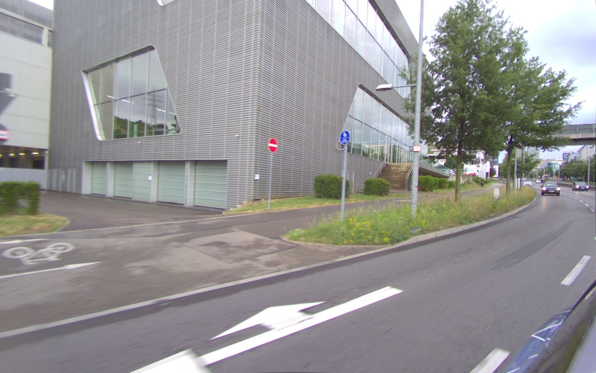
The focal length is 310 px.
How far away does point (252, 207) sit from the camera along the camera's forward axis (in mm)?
15225

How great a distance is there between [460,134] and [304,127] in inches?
395

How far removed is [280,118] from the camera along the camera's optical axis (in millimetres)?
18833

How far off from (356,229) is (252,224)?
3.14m

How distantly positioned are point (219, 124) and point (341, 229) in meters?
13.0

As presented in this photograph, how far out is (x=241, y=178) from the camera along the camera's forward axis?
1741 cm

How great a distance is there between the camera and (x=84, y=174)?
2877 centimetres

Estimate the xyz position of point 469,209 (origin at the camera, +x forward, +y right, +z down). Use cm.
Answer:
(1190, 677, 99)

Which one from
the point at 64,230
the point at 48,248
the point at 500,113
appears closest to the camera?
the point at 48,248

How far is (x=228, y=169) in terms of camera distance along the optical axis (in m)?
18.0

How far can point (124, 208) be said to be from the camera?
1620cm

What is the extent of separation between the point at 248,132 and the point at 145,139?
1046 centimetres

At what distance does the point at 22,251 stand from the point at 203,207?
14187 millimetres

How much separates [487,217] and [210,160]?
15.5m

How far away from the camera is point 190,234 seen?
25.2 ft

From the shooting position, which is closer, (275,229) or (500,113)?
(275,229)

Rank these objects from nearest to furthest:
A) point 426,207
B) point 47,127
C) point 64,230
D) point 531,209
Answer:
point 64,230 < point 426,207 < point 531,209 < point 47,127

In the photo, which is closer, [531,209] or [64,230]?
[64,230]

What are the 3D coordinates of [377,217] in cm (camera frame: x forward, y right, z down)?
(941, 253, 103)

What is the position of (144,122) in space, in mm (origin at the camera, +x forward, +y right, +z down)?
(23330, -11290, -4365)

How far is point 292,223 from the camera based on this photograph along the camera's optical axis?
9.80 metres

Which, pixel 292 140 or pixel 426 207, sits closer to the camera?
pixel 426 207

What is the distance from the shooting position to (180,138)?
67.7 ft
